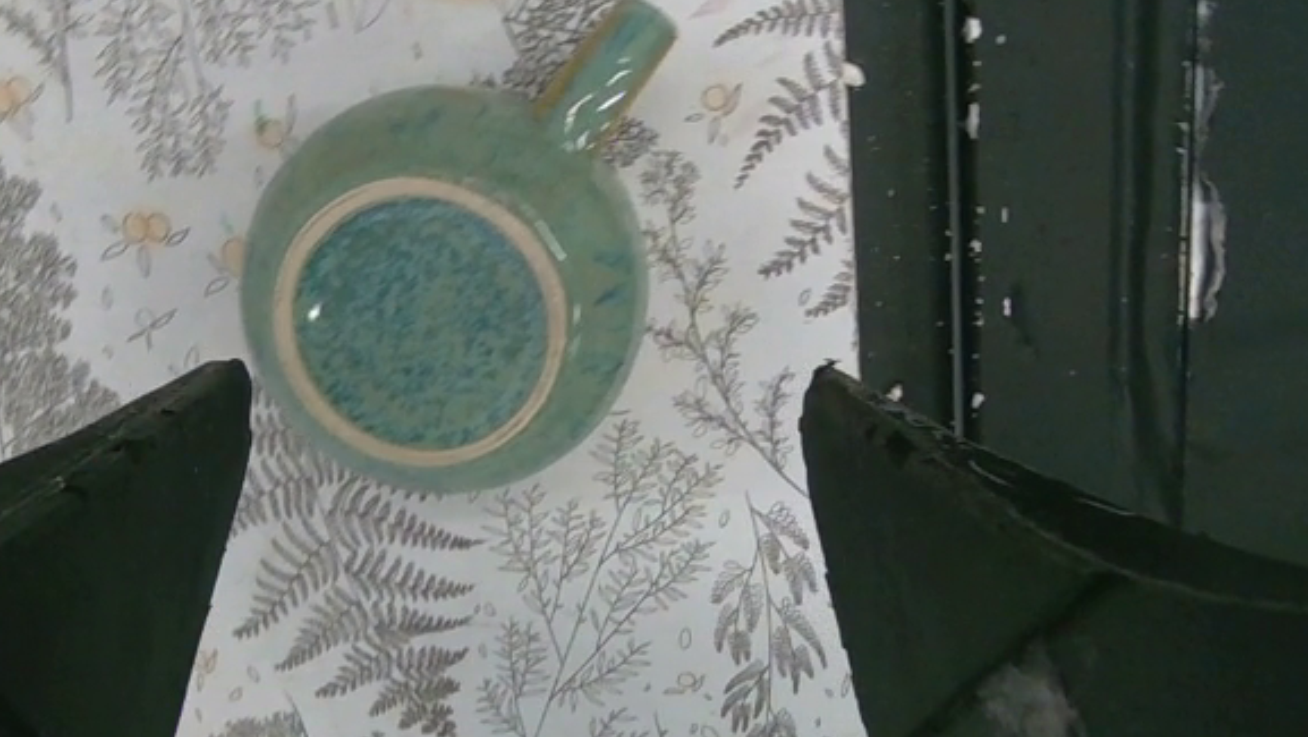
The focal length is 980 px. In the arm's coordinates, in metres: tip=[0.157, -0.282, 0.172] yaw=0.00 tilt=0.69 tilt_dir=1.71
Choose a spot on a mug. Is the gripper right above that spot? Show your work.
Mug: pixel (445, 277)
Going straight down, the gripper lands at: (563, 283)
Error right in the picture ≈ -0.028 m
Error up in the picture ≈ 0.000 m
Picture right, in the arm's axes = (cos(yaw), sin(yaw)) = (cos(0.00), sin(0.00)) = (1.000, 0.000)
Picture up, in the arm's axes = (-sin(yaw), cos(yaw)) = (0.000, 1.000)
Move = error right × picture right + error up × picture up = -0.028 × (1.000, 0.000) + 0.000 × (0.000, 1.000) = (-0.028, 0.000) m
Target = tip + move = (0.157, -0.282) + (-0.028, 0.000) = (0.129, -0.282) m
Distance to move = √((-0.028)² + 0.000²) = 0.028 m
Lined up (within 0.02 m)? 0.028 ≥ 0.02, so no
